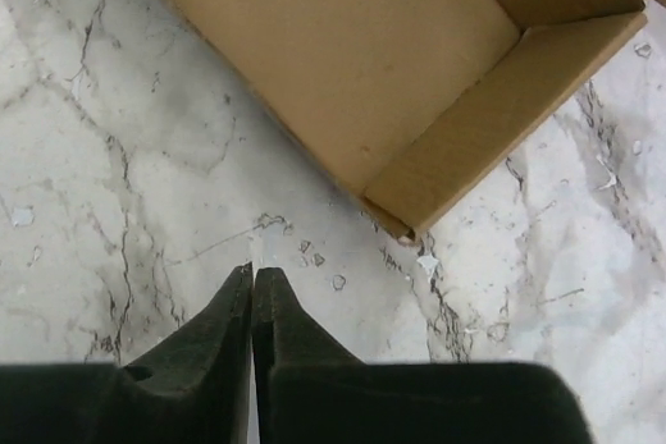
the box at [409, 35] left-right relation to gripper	Right
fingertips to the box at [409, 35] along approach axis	0.085 metres
